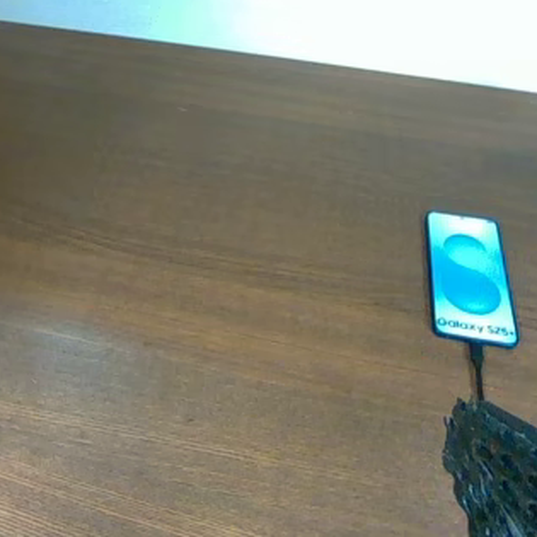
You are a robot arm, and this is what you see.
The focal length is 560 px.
The true width of the phone is 3.1 inches.
The scene depth at the phone is 21.6 inches.
